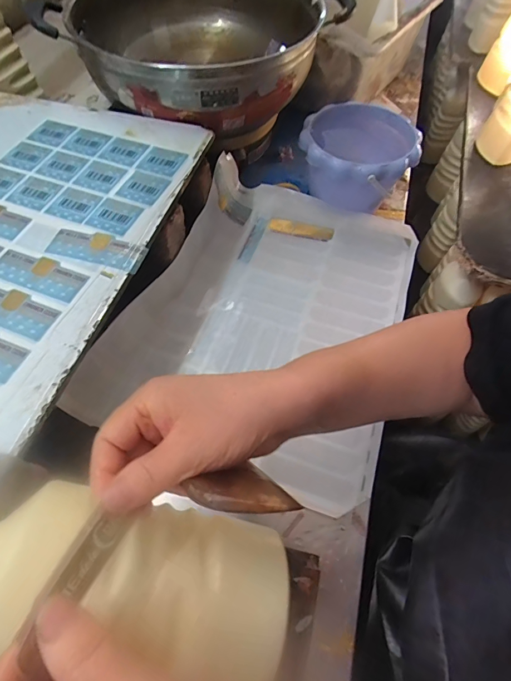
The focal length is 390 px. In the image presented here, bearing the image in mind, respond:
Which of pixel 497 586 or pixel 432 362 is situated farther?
pixel 432 362

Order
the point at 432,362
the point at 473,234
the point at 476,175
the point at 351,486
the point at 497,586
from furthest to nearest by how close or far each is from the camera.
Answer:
the point at 476,175 → the point at 473,234 → the point at 351,486 → the point at 432,362 → the point at 497,586

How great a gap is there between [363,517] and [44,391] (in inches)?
12.19

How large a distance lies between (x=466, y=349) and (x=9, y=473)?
0.349 m

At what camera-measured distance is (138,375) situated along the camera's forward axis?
0.438 metres

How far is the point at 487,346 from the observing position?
0.311m

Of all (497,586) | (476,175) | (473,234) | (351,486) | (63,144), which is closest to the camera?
(497,586)

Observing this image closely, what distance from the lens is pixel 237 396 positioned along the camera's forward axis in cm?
22.8

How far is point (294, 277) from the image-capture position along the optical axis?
1.742ft

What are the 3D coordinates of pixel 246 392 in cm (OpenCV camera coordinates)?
(-0.5, 3.1, 23.0)

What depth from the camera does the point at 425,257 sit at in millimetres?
875

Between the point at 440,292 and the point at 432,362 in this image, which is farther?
the point at 440,292

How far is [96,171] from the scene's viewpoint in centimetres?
43.8

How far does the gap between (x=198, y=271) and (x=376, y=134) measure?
0.321 m

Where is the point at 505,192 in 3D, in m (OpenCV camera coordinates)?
(0.396, -0.234, 0.619)

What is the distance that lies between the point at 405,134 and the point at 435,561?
0.508m

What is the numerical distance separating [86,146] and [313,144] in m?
0.276

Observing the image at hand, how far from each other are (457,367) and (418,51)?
0.953 m

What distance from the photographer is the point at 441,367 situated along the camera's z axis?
31.7 cm

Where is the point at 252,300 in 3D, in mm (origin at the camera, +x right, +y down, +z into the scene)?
(-3, -52, 513)

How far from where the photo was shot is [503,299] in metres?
0.327

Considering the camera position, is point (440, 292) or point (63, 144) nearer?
point (63, 144)

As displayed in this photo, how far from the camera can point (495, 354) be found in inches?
11.88
